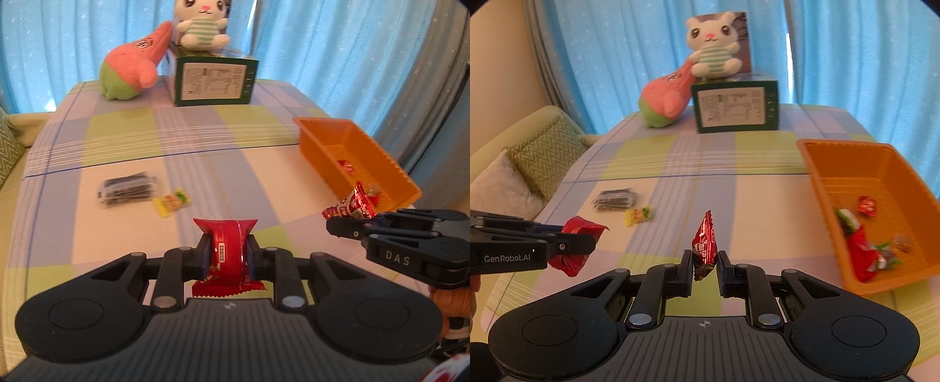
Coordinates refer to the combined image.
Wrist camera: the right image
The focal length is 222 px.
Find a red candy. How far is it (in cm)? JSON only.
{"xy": [705, 245], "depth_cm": 12.2}
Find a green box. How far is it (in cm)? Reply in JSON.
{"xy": [736, 107], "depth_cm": 47.4}
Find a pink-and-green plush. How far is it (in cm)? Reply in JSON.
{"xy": [666, 101], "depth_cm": 52.2}
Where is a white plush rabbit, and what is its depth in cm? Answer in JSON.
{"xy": [713, 56], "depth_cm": 42.2}
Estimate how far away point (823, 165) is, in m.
0.338
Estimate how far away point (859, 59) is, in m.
0.476
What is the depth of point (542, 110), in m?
1.018
